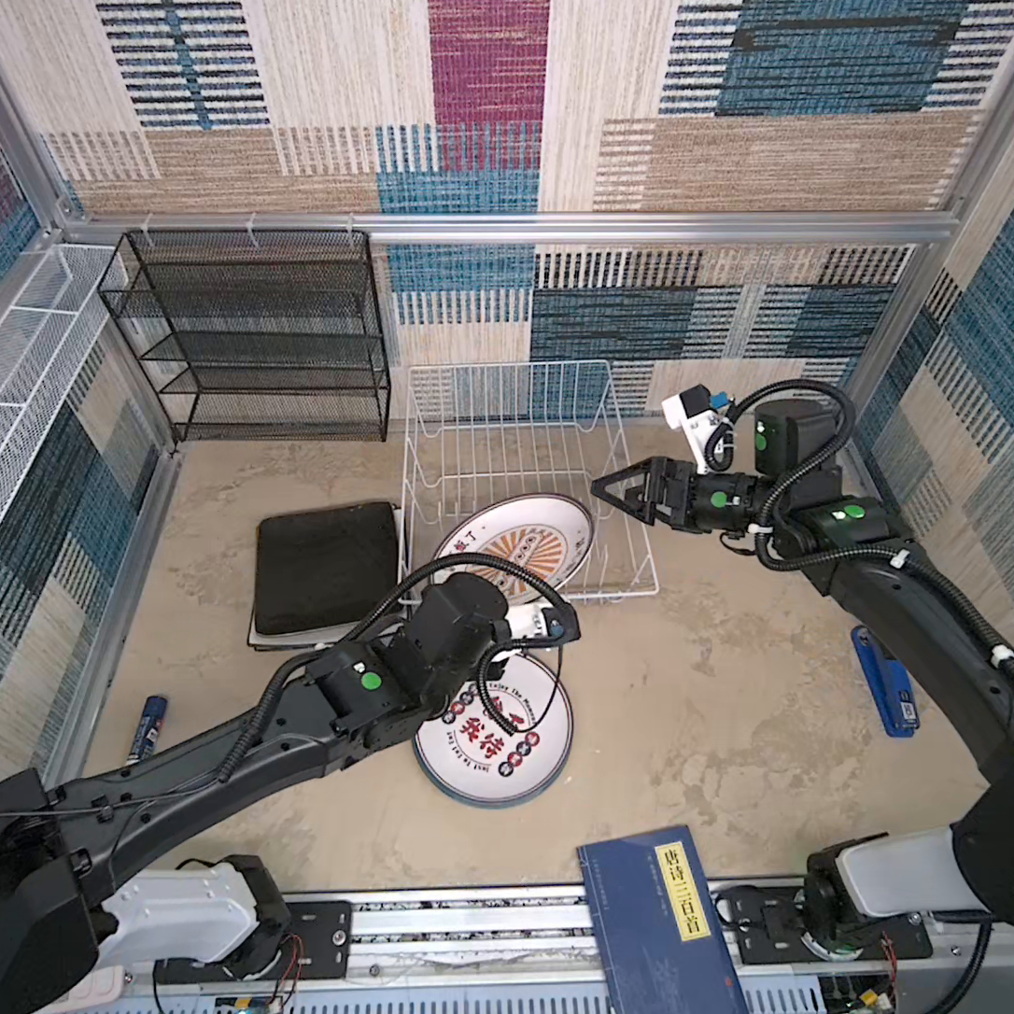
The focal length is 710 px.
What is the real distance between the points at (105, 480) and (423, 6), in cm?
77.9
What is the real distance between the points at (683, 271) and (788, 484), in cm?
54.9
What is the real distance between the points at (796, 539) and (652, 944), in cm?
46.2
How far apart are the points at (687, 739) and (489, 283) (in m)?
0.69
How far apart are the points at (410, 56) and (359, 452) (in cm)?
62.2
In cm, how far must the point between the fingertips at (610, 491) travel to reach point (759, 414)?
18.8
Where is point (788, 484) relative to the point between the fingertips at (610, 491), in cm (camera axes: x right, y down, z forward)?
12.2, -0.6, -16.6
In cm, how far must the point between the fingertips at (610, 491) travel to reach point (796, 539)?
22.6
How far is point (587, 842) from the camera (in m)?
0.81
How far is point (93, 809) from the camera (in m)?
0.43
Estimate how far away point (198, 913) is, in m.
0.57
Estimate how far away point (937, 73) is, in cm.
83.4
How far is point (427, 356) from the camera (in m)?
1.16
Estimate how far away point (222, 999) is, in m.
0.72
